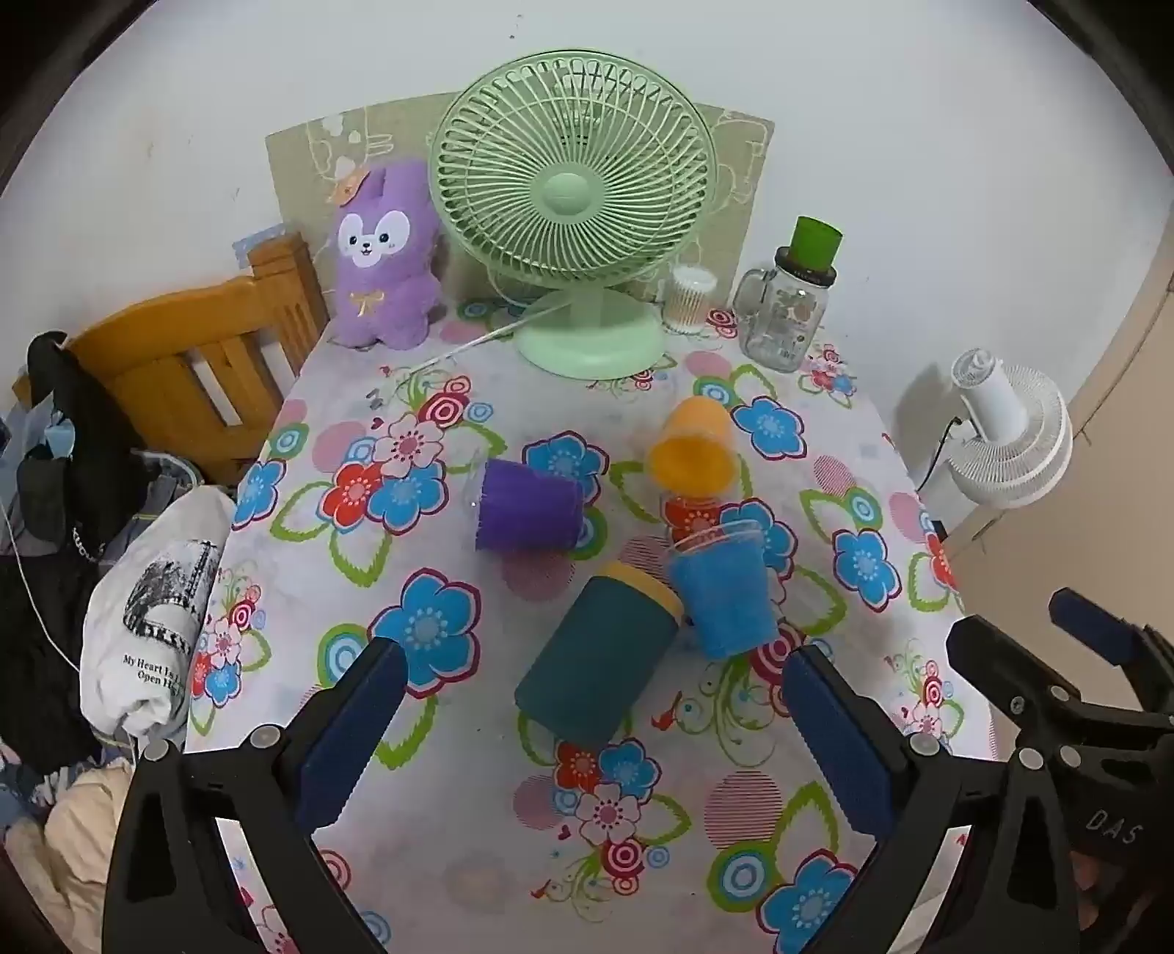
If the goal is to get the purple plush toy farther from the photo's vertical midline, should I tap its right or left side? Return JSON.
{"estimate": "right"}
If the purple plush toy were moved slightly leftward in the frame, would it get farther from the blue cup at (715, 568) in the image? Return JSON.
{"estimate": "yes"}
With a depth crop keeping only points closer than some threshold, which of the green desk fan or the purple plush toy could be kept while the other is removed? Return JSON.
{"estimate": "the green desk fan"}
Suppose the blue cup at (715, 568) stays put and the purple cup at (527, 508) gets nudged toward it. Seen from the camera, does the purple cup at (527, 508) slide right or left? Return JSON.
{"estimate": "right"}
Using the usual image convention with the origin at the top-left corner, which has a greater row index: the blue cup at (715, 568) or the green desk fan? Return JSON.
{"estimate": "the blue cup"}
